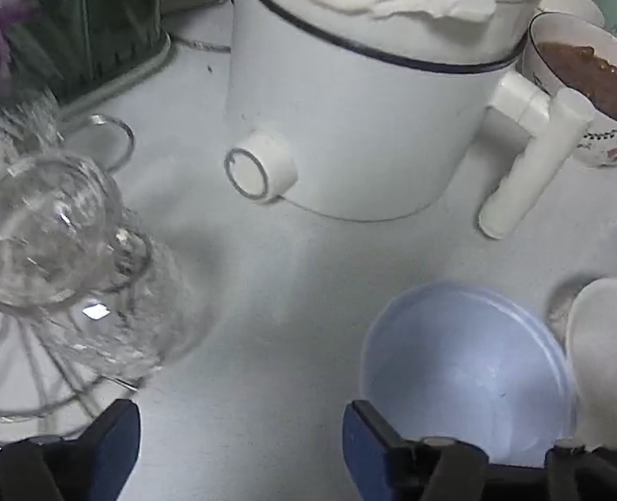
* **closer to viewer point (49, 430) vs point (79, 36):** point (49, 430)
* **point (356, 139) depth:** 0.32 m
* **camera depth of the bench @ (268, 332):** 0.32 m
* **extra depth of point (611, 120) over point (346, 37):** 0.13 m
